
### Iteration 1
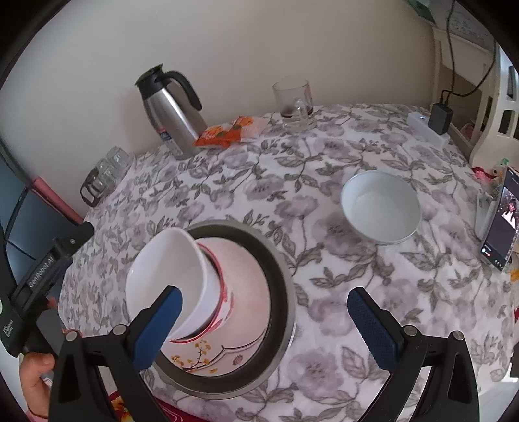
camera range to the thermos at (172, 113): 0.393 metres
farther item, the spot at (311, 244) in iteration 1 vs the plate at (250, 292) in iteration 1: the spot at (311, 244) in iteration 1

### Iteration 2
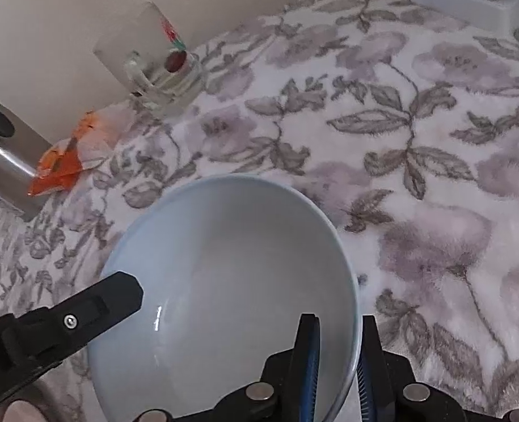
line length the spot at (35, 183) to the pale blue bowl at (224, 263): 0.428 metres
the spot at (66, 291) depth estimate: 0.330 metres
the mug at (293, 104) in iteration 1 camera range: 0.354 metres
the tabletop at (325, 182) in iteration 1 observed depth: 0.326 metres
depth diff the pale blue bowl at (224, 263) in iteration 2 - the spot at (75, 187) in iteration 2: -0.262 metres
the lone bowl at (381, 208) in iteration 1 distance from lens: 0.256 metres
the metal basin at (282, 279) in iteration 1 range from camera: 0.206 metres
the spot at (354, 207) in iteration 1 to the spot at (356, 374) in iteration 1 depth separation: 0.089 metres
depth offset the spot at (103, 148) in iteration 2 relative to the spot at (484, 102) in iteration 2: 0.196 metres
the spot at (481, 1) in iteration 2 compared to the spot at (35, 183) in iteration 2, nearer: the spot at (481, 1) in iteration 2
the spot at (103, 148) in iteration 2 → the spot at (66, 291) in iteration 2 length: 0.170 metres
